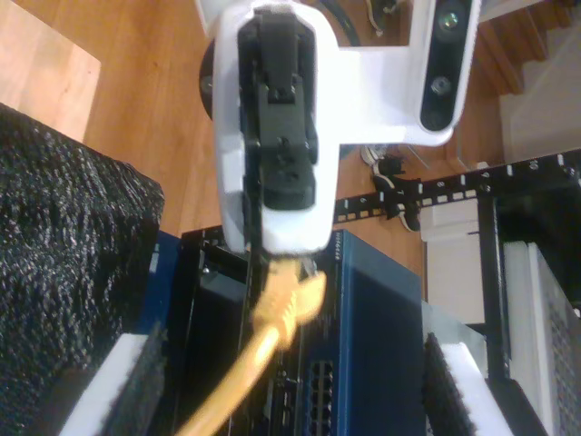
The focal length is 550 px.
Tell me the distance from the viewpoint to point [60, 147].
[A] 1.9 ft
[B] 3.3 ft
[A]
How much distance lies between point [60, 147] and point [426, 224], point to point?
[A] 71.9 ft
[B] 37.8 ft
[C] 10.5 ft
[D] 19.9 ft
[C]
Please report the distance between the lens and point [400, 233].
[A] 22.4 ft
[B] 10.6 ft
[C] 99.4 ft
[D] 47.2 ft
[B]
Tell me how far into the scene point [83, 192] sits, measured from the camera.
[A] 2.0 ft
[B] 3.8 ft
[A]
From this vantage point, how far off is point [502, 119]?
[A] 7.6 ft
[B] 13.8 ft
[B]
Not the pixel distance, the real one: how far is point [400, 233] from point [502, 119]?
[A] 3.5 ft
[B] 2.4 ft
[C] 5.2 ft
[C]
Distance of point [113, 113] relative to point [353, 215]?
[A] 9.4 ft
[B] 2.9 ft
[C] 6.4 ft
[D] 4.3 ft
[D]
